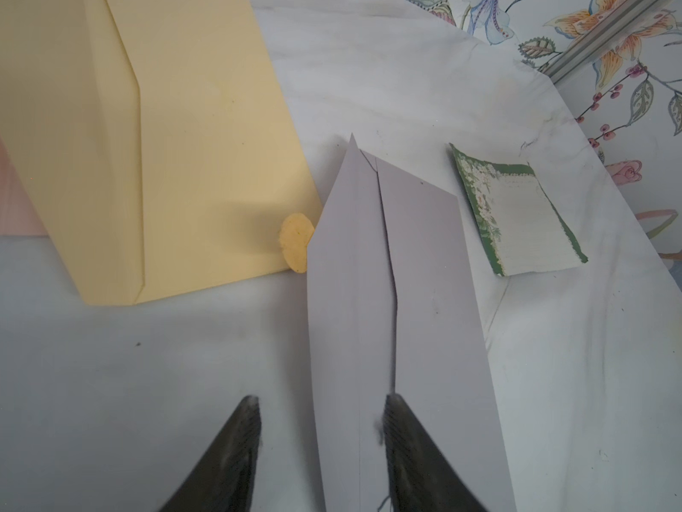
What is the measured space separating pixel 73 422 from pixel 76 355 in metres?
0.02

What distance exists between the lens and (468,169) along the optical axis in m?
0.30

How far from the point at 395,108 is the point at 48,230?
272 mm

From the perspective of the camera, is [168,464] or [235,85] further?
[235,85]

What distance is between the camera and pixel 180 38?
175mm

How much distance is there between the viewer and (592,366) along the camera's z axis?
11.12 inches

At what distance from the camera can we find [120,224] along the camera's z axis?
0.398 ft

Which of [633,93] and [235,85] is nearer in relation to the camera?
[235,85]

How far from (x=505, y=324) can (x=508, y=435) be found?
7.6cm

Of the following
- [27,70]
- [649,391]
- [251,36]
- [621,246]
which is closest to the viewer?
[27,70]

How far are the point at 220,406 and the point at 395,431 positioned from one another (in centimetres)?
7.7

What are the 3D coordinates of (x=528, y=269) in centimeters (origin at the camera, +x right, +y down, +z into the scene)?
(17.5, 1.1, 28.2)

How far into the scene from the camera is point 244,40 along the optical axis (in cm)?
20.6

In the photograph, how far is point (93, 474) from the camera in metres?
0.10

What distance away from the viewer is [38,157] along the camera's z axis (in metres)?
0.10

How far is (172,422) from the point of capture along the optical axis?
11.0 centimetres

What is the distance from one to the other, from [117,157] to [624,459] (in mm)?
412

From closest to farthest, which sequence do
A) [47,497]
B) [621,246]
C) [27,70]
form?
[47,497] → [27,70] → [621,246]

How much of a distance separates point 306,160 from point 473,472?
0.675ft

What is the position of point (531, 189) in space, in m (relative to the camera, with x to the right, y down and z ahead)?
(0.223, -0.073, 0.352)

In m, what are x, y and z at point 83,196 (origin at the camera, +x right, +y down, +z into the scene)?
(-0.110, -0.024, 0.115)

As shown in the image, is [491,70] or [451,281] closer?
[451,281]

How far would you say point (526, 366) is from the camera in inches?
9.21
